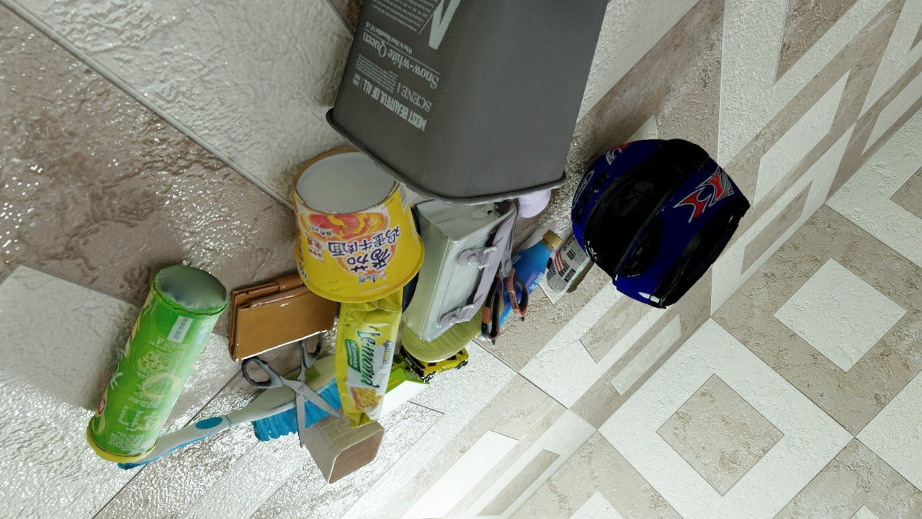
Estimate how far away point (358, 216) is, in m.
0.628
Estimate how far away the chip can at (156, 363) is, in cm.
66.8
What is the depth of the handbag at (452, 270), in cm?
92.7
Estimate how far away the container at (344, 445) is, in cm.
99.3
